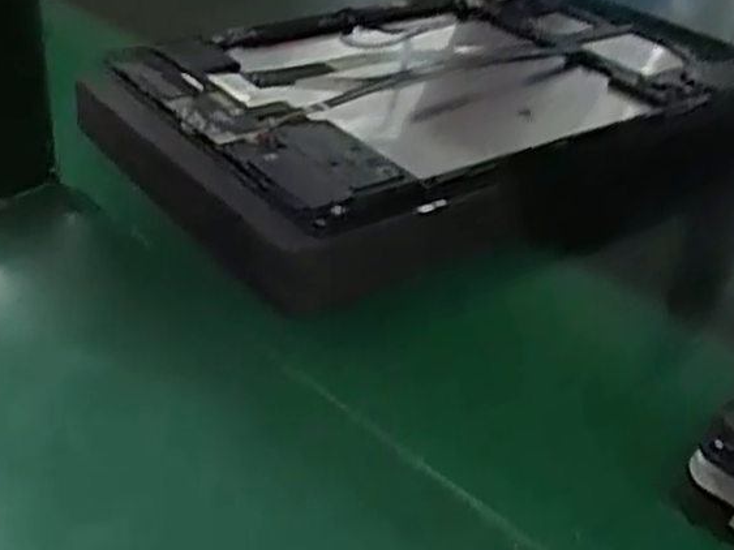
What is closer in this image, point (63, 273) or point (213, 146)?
point (63, 273)

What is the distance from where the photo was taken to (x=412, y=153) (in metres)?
0.354

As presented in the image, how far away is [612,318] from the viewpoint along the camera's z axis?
14.31 inches

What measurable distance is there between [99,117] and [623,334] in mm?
216

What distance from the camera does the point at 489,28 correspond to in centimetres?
43.5

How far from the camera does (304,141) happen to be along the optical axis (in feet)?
1.018

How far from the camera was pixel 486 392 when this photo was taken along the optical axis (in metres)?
0.335

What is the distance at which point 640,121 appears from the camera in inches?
14.06

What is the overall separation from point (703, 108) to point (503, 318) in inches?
4.90

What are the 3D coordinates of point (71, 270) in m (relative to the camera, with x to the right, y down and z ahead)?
(-0.085, -0.001, 0.269)

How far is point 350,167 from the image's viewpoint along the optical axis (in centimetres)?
30.0

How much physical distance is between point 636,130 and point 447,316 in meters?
0.107

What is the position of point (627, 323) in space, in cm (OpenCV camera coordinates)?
(10.1, 1.9, 36.8)

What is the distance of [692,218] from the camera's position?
0.379 meters

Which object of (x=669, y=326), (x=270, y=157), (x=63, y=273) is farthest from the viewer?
(x=669, y=326)

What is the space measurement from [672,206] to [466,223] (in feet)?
0.357

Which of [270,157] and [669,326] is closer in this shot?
[270,157]

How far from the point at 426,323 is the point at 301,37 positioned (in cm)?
16.7

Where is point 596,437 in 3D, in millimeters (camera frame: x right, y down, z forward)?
(88, 62, 361)

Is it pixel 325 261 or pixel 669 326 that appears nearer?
pixel 325 261

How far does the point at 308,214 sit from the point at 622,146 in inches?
5.37

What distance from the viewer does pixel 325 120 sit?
0.331m

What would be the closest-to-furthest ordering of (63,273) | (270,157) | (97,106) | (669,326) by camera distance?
1. (63,273)
2. (270,157)
3. (97,106)
4. (669,326)
